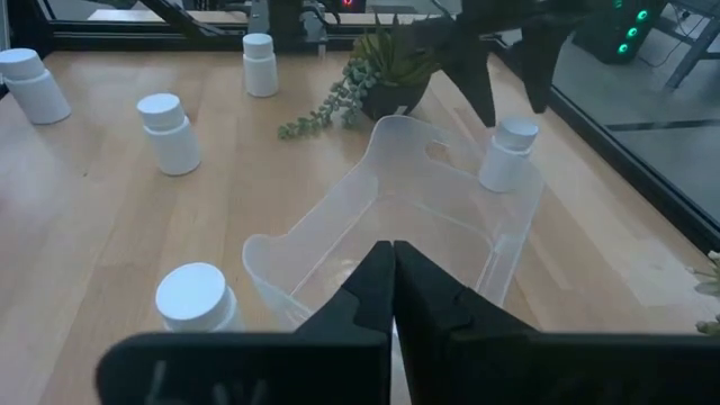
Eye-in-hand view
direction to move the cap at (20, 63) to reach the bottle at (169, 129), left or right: right
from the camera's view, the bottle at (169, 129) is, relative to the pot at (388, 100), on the left.
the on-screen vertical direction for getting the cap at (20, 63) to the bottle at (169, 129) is down
